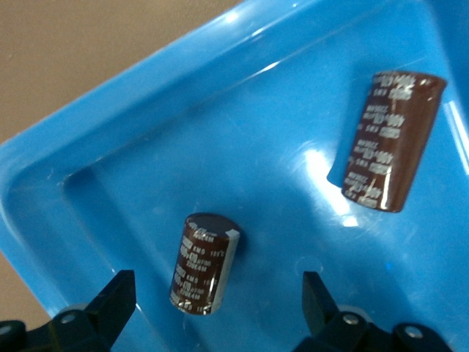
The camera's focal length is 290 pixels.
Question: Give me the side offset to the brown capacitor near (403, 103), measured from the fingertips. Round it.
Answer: right by 3 in

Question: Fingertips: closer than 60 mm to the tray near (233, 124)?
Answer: no

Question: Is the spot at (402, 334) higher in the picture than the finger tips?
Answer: no

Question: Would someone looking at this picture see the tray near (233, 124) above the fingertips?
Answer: yes

